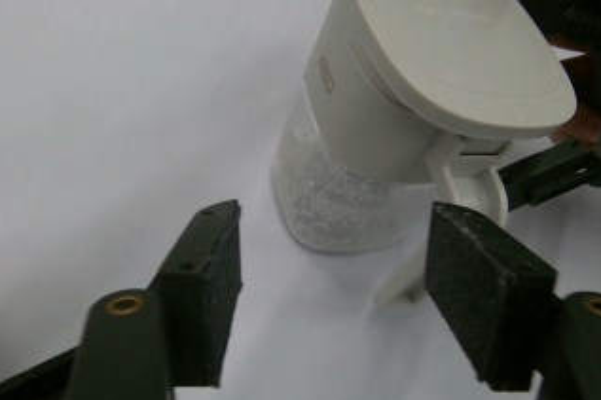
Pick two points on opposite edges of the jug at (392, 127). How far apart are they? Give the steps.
Actual size ≈ 10.5 cm
Opposite edges: (287, 127), (560, 127)
Size in the image = 560 - 287 = 273 px
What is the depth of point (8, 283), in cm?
16.8
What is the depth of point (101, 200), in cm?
19.6
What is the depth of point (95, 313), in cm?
6.8
